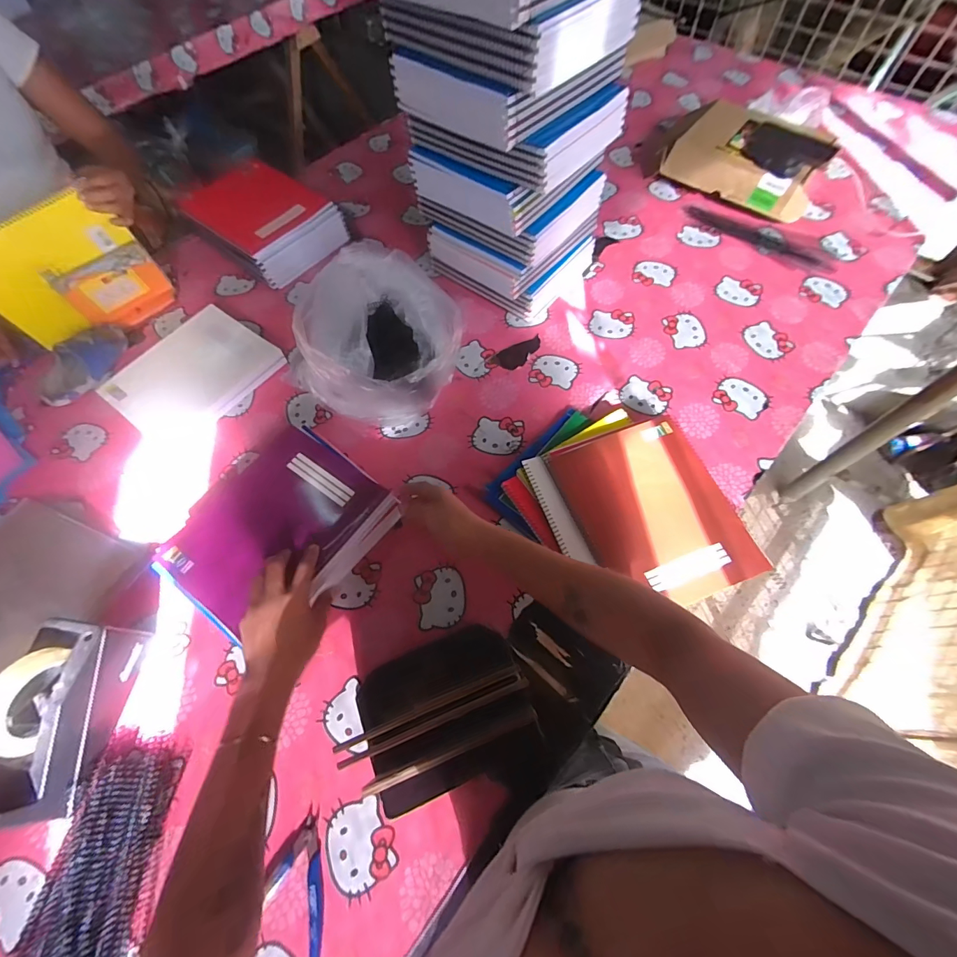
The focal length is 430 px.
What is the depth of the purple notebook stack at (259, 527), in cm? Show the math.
Endpoints: (347, 458), (201, 611)
Actual span ≈ 30.1 cm
Apparent span = √((347 - 201)² + (611 - 458)²) = 211 px
Depth = focal length · actual span / apparent span = 430 · 30.1 / 211 = 61.3 cm
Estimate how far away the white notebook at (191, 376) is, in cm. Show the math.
Endpoints: (131, 424), (253, 332)
Actual span ≈ 27.2 cm
Apparent span = √((253 - 131)² + (424 - 332)²) = 153 px
Depth = focal length · actual span / apparent span = 430 · 27.2 / 153 = 76.4 cm
